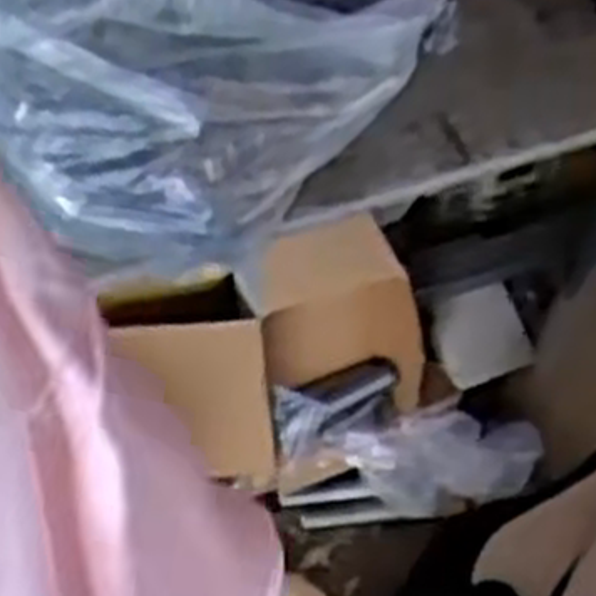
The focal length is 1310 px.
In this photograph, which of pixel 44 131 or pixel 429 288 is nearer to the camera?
pixel 44 131

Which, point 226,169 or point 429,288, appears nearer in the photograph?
point 226,169

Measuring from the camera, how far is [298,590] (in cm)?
130.6

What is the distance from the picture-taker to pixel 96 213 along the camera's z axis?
637 mm

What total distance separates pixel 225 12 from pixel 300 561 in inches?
32.20

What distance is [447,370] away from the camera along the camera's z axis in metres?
1.32

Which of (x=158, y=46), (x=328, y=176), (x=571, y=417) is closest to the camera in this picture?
(x=158, y=46)

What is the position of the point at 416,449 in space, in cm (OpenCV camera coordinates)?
(11.5, 14.7, 129.7)

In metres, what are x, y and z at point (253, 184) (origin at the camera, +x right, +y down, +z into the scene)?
(-0.022, -0.055, 0.637)

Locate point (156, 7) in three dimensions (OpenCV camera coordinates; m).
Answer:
(-0.066, -0.136, 0.607)

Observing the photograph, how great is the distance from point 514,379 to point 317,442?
0.22m

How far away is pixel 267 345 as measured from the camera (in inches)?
47.51

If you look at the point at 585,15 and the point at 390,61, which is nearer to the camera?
the point at 390,61

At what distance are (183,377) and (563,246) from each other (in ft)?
1.37

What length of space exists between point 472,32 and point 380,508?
71.2 cm

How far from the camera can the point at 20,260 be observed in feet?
0.62

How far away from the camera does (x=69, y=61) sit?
1.980ft

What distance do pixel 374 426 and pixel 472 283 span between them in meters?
0.18

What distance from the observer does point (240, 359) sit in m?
1.19

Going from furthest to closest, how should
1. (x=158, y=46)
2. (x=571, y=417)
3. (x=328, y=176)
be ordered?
(x=571, y=417) > (x=328, y=176) > (x=158, y=46)

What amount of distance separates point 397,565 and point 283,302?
0.34m

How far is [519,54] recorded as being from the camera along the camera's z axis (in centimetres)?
73.1

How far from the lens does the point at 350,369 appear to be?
1.29 metres
